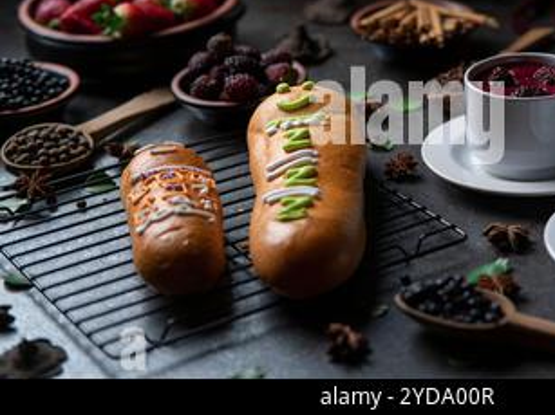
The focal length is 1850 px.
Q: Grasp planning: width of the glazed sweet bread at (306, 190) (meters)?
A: I'd say 0.068 m.
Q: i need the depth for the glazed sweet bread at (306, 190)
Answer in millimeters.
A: The glazed sweet bread at (306, 190) sits about 1164 mm away.
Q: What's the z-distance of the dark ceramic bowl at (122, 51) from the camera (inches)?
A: Estimated at 58.1 in.
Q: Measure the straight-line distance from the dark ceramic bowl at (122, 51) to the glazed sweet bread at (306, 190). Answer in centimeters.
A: Somewhere around 36.8 cm.
